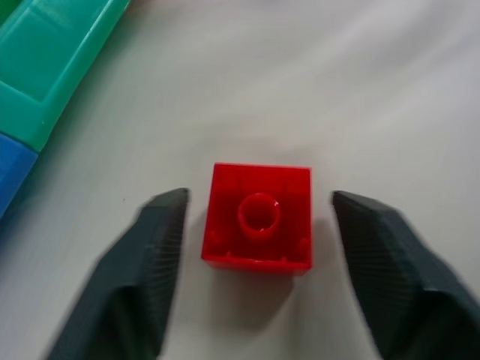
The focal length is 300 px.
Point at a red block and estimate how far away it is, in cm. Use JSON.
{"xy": [258, 217], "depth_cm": 10.3}
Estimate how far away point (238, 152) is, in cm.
12.7
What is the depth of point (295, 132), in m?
0.13
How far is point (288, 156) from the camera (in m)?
0.12
